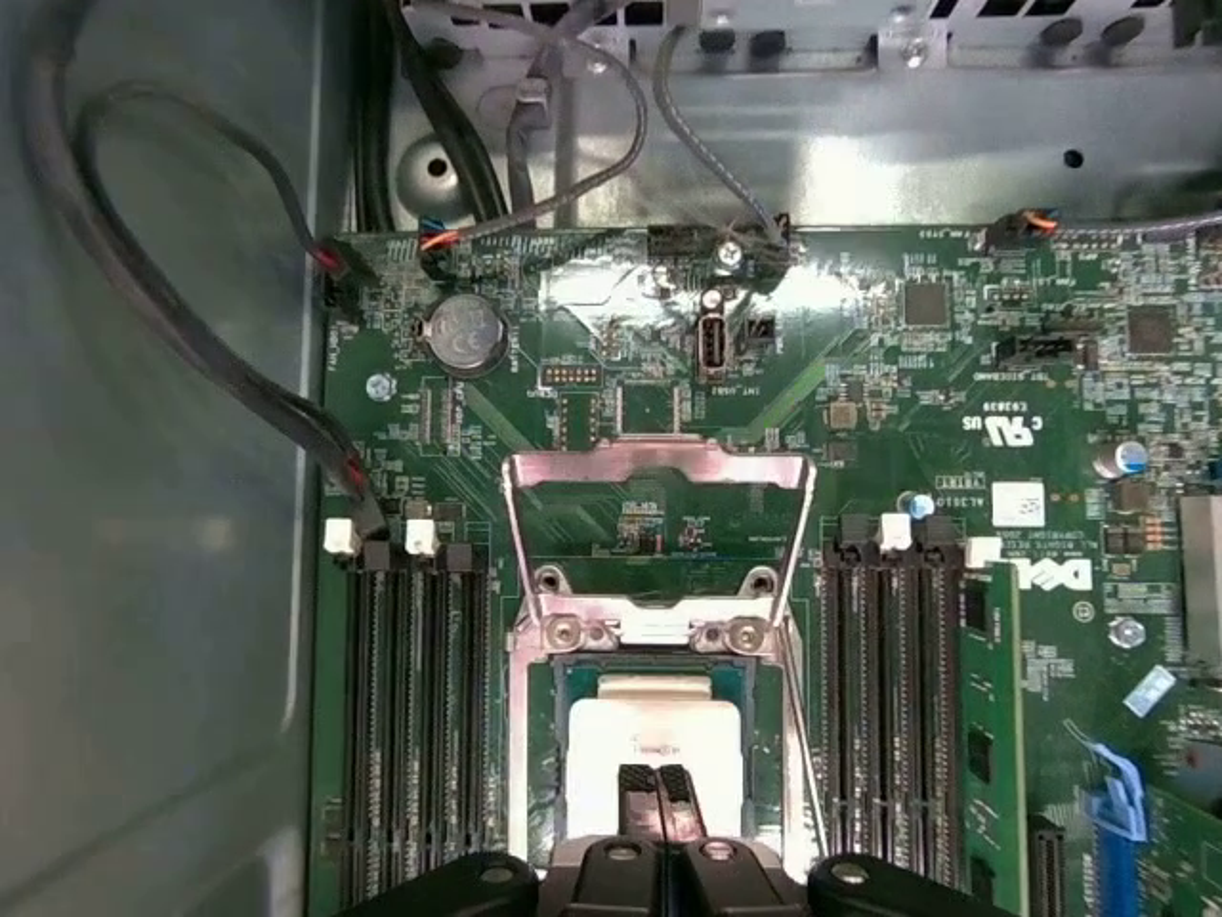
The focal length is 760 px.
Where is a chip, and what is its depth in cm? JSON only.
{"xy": [1152, 323], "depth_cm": 19.7}
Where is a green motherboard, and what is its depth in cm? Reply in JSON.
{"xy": [999, 409], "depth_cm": 19.8}
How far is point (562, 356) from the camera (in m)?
0.204
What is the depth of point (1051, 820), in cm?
19.0
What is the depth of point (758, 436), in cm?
20.0
